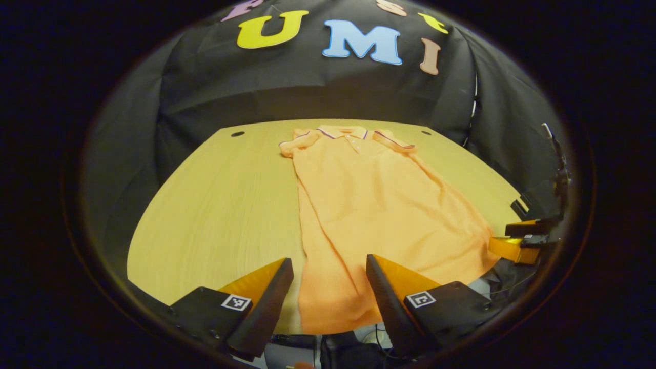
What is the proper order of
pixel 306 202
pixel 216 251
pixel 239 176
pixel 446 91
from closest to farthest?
pixel 216 251
pixel 306 202
pixel 239 176
pixel 446 91

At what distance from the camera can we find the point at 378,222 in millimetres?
235

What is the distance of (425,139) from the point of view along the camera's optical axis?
60.5cm

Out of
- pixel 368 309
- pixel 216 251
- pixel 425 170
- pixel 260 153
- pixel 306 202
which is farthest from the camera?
pixel 260 153

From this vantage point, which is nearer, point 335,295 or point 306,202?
point 335,295

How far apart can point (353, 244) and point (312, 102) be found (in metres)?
0.720

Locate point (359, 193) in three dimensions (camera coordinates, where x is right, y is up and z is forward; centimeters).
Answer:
(5.6, -1.2, 28.9)

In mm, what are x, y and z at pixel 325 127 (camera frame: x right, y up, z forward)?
(-9, 254, 574)

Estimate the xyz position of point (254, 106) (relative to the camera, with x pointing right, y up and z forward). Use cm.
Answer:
(-34.7, 43.7, 62.8)

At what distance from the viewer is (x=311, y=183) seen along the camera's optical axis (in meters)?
0.307

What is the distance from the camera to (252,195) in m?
0.274

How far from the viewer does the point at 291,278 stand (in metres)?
0.133

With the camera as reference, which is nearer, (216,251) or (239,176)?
(216,251)

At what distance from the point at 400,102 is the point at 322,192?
777mm

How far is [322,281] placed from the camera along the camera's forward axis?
16.0cm

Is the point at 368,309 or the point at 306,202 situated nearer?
the point at 368,309

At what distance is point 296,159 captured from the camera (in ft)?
1.222

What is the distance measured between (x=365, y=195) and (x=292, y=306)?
23.0 centimetres

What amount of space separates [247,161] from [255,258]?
0.942 feet

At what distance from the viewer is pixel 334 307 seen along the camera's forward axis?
13.1cm

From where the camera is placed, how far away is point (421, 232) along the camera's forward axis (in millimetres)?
217

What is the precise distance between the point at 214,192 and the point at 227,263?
17.5 centimetres

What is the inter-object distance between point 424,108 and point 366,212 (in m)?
0.883
